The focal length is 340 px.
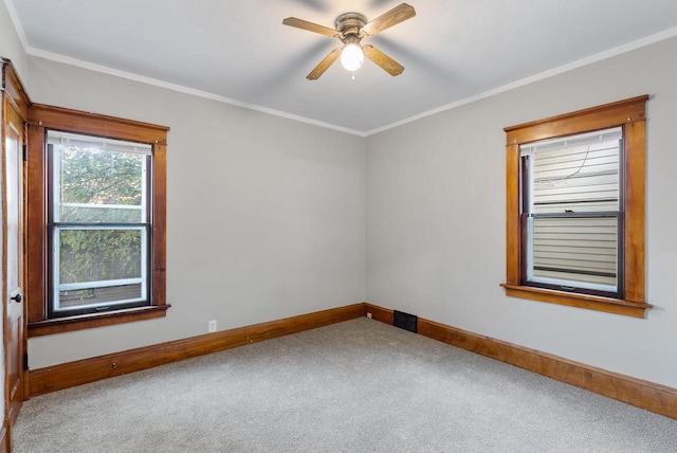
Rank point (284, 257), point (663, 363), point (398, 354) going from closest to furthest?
point (663, 363)
point (398, 354)
point (284, 257)

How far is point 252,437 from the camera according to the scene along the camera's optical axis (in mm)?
2102

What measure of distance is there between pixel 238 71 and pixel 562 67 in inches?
110

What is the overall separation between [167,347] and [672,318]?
4075mm

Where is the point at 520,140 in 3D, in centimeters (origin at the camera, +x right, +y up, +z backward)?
(172, 81, -317)

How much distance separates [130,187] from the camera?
10.1 feet

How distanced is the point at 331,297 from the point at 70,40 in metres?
3.63

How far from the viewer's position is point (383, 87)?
10.8 ft

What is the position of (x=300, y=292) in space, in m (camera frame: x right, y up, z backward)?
(-0.47, -0.83, -4.22)

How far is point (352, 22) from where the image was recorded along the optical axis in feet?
7.14

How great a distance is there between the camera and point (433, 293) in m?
3.94

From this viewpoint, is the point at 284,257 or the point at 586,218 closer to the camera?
the point at 586,218

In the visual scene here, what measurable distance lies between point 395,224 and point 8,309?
3691 millimetres

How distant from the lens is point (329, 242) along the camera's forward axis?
452 centimetres

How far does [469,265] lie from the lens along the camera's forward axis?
359 cm

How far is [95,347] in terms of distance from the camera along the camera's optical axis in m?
2.85

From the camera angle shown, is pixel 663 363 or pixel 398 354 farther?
pixel 398 354

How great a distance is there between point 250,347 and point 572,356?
9.92 ft

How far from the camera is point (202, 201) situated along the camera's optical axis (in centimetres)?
343

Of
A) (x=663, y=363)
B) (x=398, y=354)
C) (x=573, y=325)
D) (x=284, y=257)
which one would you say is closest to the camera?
(x=663, y=363)

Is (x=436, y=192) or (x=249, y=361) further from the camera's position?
(x=436, y=192)

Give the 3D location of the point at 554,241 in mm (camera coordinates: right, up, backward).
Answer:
(2069, -147, -3217)

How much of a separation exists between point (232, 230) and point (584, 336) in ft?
11.1
